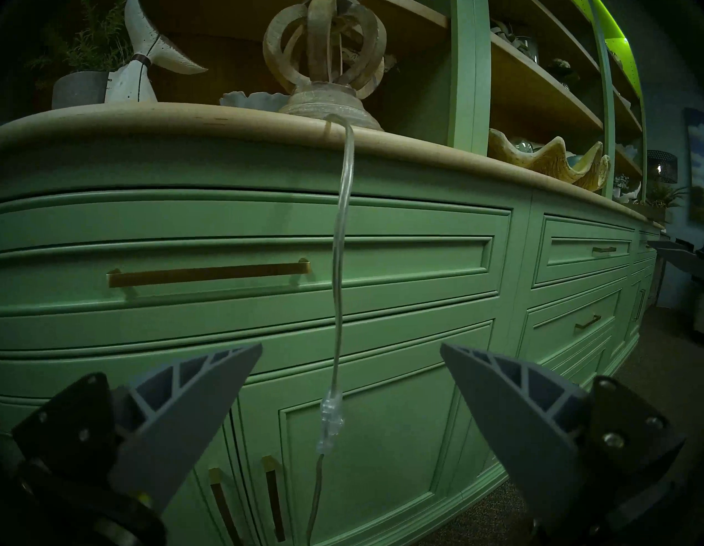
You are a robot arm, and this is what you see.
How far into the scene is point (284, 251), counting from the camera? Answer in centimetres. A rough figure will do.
25 cm
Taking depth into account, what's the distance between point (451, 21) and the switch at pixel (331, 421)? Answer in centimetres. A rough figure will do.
69 cm
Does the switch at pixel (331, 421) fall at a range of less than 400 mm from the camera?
Yes
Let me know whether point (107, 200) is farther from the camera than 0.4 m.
No
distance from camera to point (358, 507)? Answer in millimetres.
408 mm
